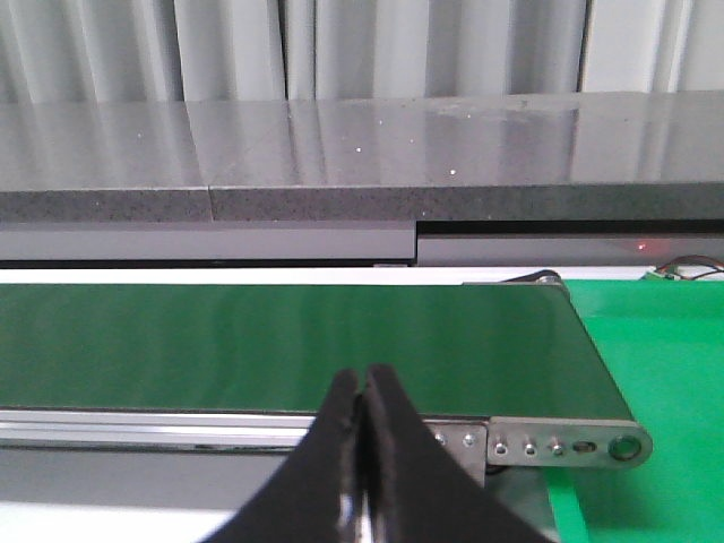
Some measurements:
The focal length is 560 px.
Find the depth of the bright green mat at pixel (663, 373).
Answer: around 17.1 in
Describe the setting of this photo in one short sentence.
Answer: It is an indoor workspace with a speckled grey stone-like slab in front of a curtain.
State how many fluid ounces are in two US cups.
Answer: 16 US fluid ounces
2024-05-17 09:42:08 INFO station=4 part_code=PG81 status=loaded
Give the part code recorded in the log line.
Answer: PG81
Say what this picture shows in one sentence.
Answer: A dark gripper points toward a dark green panel with a metal edge, with a bright green surface to the right and a grey speckled slab and pale curtain behind.
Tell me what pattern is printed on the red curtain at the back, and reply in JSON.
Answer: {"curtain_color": "white or light grey", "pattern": null, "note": "The curtain at the back is not red; it is plain and pale, with vertical folds."}
